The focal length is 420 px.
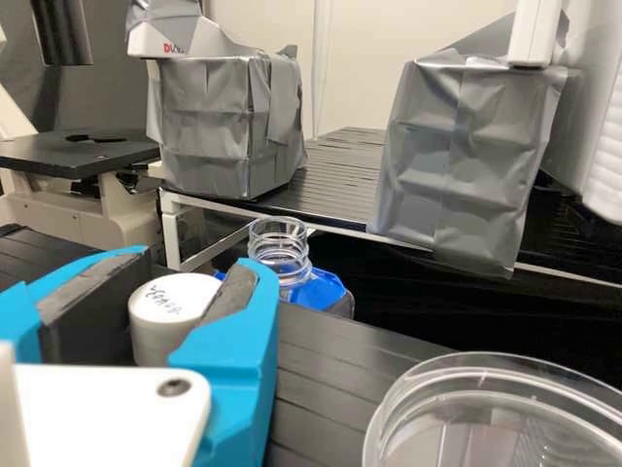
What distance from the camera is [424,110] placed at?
249mm

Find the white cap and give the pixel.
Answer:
[176,315]

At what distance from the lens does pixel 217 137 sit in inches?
13.60

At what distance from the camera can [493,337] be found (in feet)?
1.55

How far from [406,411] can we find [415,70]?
0.18 metres

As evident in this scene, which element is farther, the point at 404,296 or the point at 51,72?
the point at 51,72

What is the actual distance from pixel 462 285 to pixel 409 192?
0.916 ft

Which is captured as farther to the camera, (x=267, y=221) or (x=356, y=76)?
(x=356, y=76)

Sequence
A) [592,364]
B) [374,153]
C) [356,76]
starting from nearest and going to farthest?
1. [592,364]
2. [374,153]
3. [356,76]

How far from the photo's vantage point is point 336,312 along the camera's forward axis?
25.2 cm

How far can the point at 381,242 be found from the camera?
0.31 meters

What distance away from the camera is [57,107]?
78.7 cm

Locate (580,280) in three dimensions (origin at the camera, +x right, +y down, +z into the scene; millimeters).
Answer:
(171, 30, 273)

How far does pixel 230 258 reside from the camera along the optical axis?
1.780ft

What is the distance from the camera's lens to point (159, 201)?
416 mm

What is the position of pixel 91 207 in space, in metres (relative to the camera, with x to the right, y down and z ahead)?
(-0.228, -0.028, 0.447)

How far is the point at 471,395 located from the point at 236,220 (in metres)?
0.44

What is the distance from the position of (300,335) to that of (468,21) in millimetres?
786
